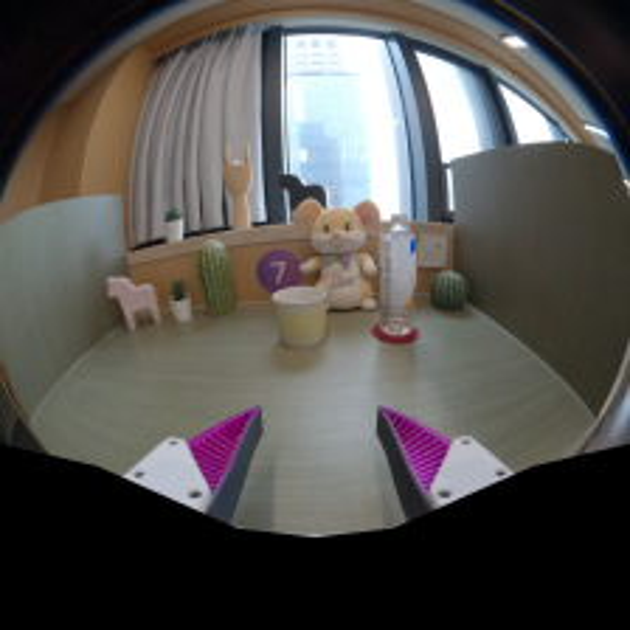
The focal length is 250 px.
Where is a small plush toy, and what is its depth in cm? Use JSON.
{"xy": [336, 232], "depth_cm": 49.3}
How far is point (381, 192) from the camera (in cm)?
115.4
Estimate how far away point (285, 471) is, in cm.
20.0
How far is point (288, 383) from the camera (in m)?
0.33
